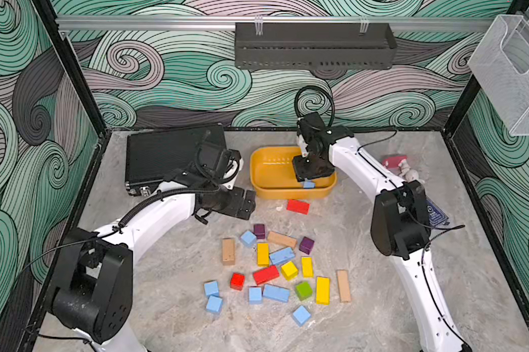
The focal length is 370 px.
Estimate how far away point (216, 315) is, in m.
0.85
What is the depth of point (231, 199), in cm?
81.7
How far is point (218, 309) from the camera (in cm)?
83.1
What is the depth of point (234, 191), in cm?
81.7
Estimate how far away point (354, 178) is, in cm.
74.7
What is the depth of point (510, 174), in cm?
99.4
